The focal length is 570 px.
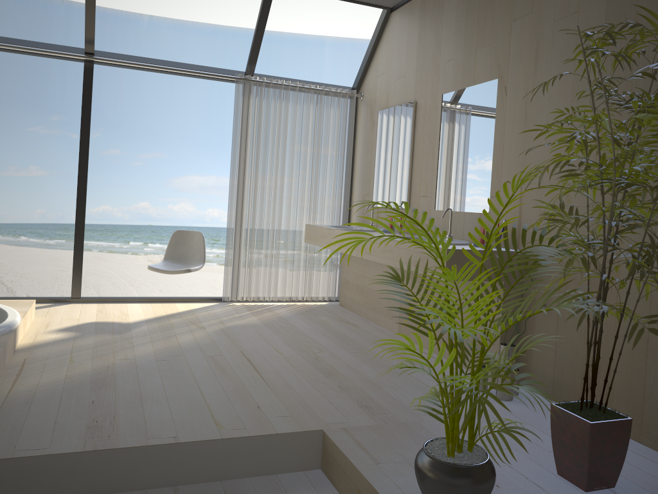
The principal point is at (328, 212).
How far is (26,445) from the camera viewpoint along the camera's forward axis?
7.04 ft

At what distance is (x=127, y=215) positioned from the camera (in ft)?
48.2

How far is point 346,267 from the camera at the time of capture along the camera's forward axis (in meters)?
5.42

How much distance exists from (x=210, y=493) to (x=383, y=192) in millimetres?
3206

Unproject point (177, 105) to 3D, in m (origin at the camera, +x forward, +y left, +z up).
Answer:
(14.95, 4.00, 2.83)

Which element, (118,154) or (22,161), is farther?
(118,154)

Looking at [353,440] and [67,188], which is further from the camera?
[67,188]

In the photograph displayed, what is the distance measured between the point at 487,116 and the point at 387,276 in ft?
6.63

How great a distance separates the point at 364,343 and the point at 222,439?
1889 mm

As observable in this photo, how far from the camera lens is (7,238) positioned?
13.5 m

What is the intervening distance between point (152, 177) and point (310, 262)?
10419mm

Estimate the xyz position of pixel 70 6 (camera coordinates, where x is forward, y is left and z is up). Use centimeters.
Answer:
(1395, 634, 507)

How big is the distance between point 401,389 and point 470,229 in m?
1.25

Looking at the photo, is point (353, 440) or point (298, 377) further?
point (298, 377)

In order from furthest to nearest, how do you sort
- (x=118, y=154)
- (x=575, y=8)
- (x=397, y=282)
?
(x=118, y=154) → (x=575, y=8) → (x=397, y=282)

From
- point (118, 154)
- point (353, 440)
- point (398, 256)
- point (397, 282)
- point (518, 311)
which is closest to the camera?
point (518, 311)

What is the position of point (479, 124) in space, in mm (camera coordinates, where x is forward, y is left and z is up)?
(3801, -1003, 590)

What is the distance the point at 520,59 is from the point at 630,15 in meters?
0.78

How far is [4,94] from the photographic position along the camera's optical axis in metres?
13.3

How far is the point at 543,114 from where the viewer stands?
10.6ft

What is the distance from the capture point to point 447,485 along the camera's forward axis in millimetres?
1727

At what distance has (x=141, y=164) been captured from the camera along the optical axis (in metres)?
14.7

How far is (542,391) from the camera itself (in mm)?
1821
